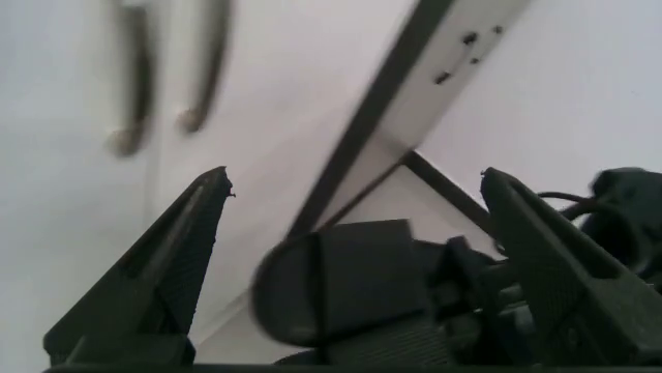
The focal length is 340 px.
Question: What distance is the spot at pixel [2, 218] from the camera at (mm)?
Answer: 158 millimeters.

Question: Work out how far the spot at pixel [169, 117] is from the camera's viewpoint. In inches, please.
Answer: 8.4 inches.

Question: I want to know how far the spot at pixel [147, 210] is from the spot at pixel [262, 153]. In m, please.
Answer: 0.131 meters.

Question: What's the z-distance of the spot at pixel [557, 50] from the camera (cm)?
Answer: 88.4 centimeters.

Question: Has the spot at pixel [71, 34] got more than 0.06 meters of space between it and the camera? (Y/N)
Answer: Y.

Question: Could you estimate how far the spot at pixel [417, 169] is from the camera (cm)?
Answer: 125.3 centimeters.

